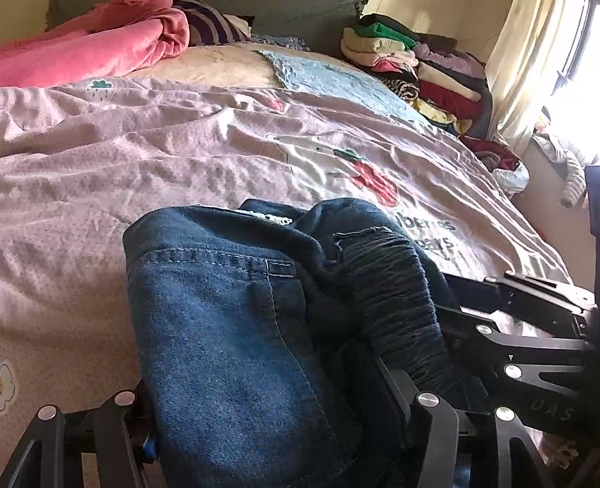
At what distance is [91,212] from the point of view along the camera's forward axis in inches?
6.88

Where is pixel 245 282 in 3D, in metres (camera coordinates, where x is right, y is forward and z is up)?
(-0.022, 0.114, -0.016)

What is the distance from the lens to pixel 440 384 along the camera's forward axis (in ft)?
0.305

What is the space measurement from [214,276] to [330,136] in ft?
1.030

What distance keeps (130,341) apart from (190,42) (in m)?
1.297

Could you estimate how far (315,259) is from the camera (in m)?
0.128

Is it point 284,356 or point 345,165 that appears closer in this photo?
point 284,356

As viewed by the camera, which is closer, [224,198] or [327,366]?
[327,366]

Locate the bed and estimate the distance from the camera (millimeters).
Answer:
(46, 253), 140 millimeters

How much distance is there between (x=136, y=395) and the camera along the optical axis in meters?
0.069

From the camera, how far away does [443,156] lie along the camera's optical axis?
0.532 metres

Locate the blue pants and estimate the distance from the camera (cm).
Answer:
(242, 350), 9.4 cm

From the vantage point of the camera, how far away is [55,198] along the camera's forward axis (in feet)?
0.562

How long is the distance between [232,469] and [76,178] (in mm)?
250

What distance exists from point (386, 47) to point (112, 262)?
5.750ft

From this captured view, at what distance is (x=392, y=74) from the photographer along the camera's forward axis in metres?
1.351

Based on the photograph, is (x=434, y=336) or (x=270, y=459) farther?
(x=434, y=336)

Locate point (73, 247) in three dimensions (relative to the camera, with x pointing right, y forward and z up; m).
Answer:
(-0.155, 0.152, 0.002)

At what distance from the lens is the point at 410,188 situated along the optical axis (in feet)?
1.189
